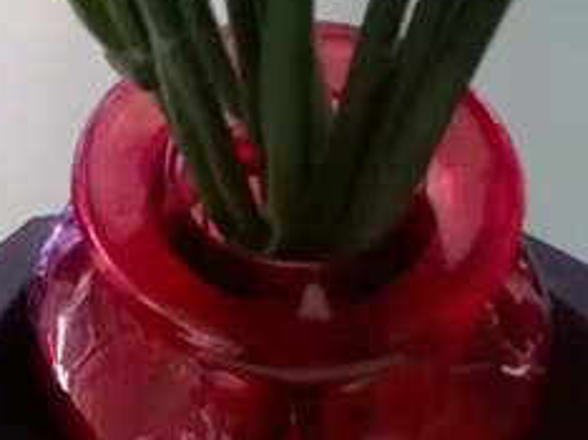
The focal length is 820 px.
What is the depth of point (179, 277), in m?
0.071
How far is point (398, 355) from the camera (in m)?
0.067
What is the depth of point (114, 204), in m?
0.076
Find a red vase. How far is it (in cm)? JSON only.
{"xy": [292, 320], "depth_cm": 6.9}
